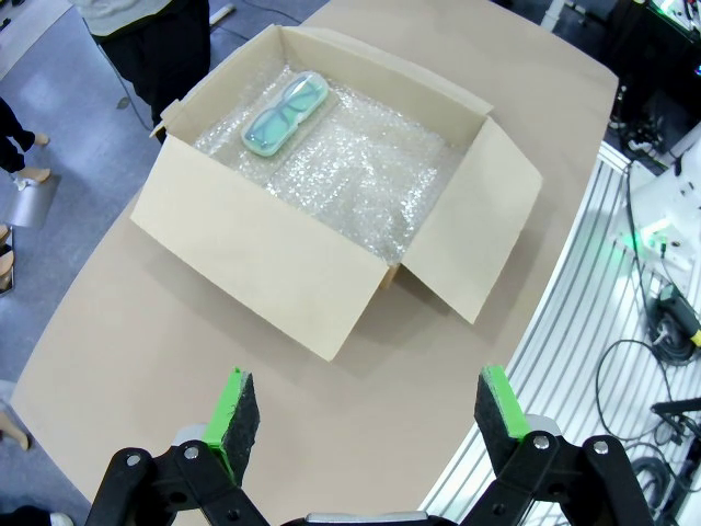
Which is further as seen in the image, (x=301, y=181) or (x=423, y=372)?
(x=301, y=181)

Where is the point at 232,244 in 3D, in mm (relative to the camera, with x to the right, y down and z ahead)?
(-139, -28, 457)

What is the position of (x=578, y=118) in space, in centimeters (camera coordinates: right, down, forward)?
(42.1, -27.6, 61.1)

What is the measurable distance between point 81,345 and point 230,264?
0.935 feet

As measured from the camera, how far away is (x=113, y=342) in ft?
1.61

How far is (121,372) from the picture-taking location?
18.93 inches

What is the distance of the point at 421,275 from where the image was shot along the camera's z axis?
0.42 m

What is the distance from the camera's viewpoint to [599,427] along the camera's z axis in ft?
1.92

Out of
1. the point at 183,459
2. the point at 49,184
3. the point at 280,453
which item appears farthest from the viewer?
the point at 49,184

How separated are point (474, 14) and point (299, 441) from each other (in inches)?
33.40

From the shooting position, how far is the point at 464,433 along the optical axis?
1.526ft

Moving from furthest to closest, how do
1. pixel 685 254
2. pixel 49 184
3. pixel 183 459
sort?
1. pixel 49 184
2. pixel 685 254
3. pixel 183 459

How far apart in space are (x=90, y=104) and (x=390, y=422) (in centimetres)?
218.8

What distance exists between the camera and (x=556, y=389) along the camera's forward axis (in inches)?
24.18

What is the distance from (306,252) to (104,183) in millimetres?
1579

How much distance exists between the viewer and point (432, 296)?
517 millimetres

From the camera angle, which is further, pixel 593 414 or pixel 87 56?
pixel 87 56

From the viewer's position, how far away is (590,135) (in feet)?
1.97

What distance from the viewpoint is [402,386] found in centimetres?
48.3

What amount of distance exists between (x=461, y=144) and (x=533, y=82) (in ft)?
0.83

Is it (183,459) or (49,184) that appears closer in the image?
(183,459)

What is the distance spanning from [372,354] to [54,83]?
8.451 feet

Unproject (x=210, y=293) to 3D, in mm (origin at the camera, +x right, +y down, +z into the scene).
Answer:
(-189, 33, 516)
